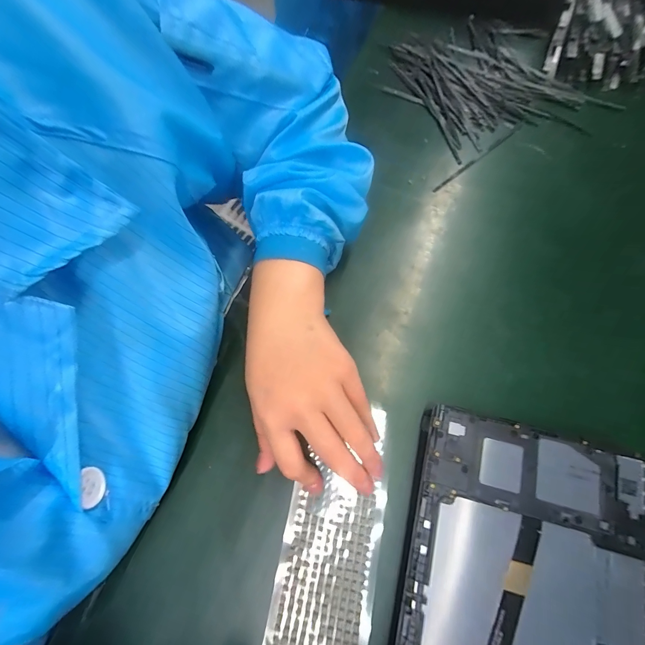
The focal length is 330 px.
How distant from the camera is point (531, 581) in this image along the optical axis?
8.21 inches

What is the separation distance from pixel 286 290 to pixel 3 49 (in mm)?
169

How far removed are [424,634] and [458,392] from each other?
159mm

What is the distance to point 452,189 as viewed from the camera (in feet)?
1.080

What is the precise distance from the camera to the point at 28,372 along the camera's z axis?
0.452 ft

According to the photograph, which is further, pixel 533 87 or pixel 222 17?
pixel 533 87

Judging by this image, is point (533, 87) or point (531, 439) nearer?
point (531, 439)

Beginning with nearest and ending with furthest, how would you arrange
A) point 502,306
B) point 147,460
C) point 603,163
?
point 147,460, point 502,306, point 603,163

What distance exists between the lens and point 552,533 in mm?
215

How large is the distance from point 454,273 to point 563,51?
298 millimetres

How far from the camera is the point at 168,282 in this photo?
0.193 meters

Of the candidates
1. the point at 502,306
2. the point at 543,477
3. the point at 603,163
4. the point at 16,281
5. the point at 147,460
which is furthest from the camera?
the point at 603,163

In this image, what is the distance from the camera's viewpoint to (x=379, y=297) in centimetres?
29.6

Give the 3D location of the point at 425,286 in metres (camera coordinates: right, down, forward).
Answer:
(0.094, -0.033, 0.298)

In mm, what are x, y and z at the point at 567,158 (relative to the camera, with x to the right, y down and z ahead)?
(254, -170, 336)

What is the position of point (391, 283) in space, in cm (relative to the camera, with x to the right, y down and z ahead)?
(6.3, -3.5, 29.8)

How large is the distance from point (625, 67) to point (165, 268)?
0.507 metres

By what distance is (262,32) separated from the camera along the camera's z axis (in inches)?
9.18

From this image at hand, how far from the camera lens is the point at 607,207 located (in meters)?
0.317

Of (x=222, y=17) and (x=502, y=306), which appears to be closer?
(x=222, y=17)

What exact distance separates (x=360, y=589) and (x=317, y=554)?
0.123 feet

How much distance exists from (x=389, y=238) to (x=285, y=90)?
0.147 m

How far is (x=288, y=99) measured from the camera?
24.0 cm
